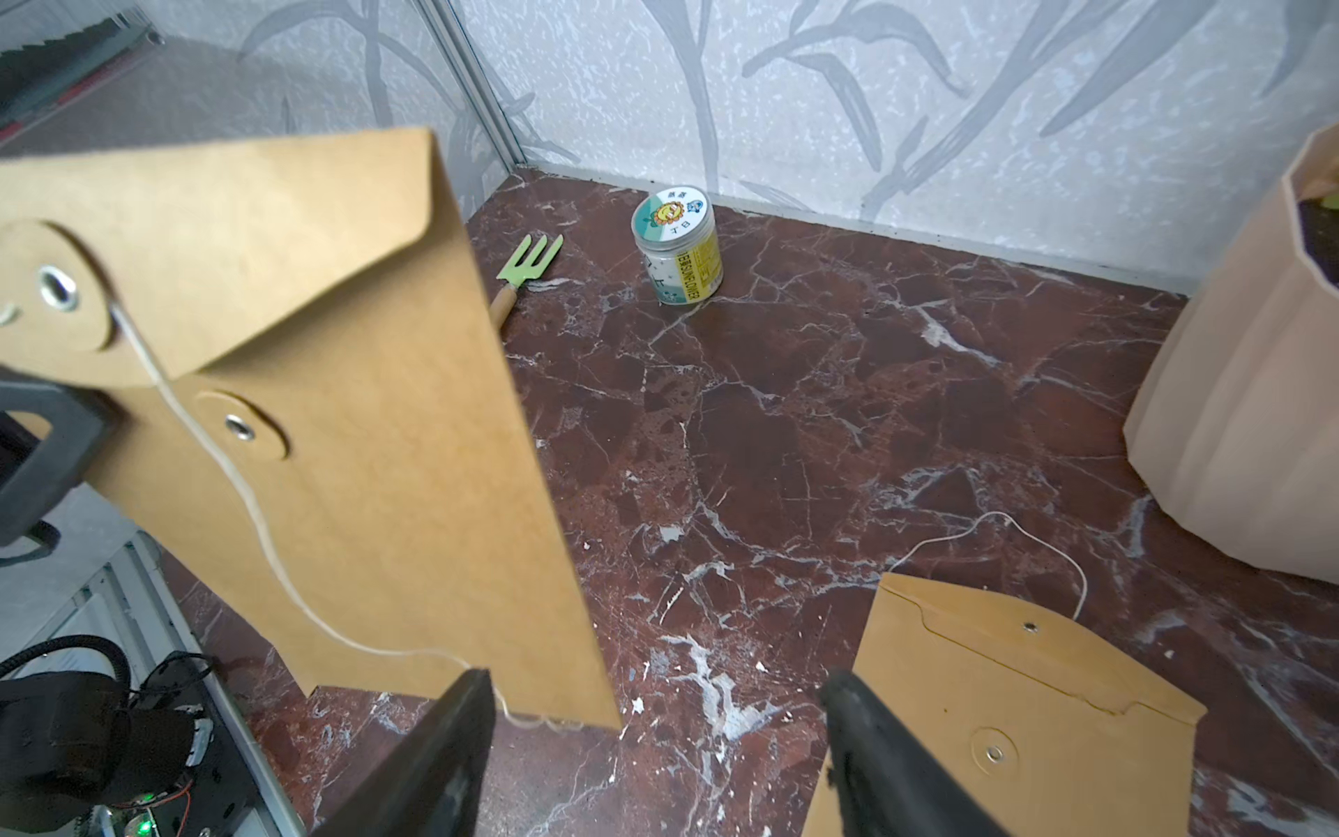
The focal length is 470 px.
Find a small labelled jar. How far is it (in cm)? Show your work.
Position in the image: (671, 219)
Edge pixels: (643, 253), (717, 238)
Apparent size = sqrt((717 - 643)**2 + (253 - 238)**2) = 76 px
True size ~ 7.6 cm
Distance = focal length * true size / apparent size = 470 * 7.6 / 76 = 47.0 cm
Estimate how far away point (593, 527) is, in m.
0.431
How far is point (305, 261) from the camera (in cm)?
8.6
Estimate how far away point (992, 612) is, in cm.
31.2
